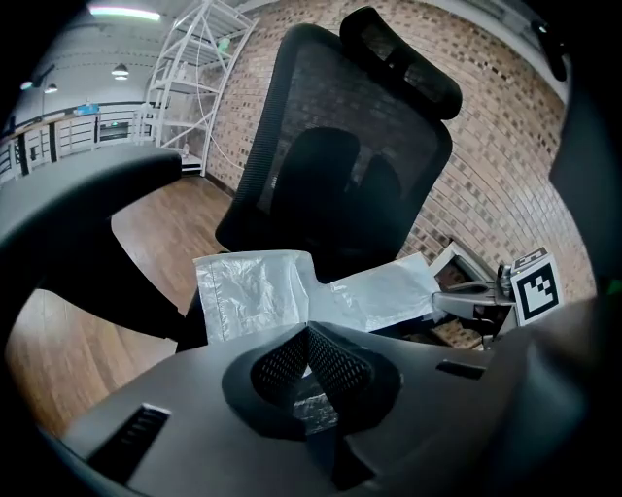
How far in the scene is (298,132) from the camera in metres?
0.222

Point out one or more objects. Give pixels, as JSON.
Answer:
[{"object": "brick wall", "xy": [504, 164]}]

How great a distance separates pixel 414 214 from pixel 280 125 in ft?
1.243

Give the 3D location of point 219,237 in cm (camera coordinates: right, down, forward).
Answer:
(-19.8, -1.7, 29.1)

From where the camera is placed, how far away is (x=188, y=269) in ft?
2.090

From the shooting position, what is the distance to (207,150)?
4.265 ft

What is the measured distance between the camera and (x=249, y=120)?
98.2 cm

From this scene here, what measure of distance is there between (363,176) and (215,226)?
1047 mm

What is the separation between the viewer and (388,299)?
21.2cm

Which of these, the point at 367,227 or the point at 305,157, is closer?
the point at 305,157

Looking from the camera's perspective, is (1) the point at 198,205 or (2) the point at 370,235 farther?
(1) the point at 198,205

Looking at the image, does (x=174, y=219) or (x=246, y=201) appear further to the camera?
(x=174, y=219)

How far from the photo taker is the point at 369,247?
37.3 cm

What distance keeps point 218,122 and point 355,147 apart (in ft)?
5.766

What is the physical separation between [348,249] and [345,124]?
28.4 centimetres

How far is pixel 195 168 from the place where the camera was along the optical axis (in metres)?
1.328

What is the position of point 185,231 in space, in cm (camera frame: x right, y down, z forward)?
(-82.7, -8.9, 80.1)

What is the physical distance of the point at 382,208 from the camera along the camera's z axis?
0.327m
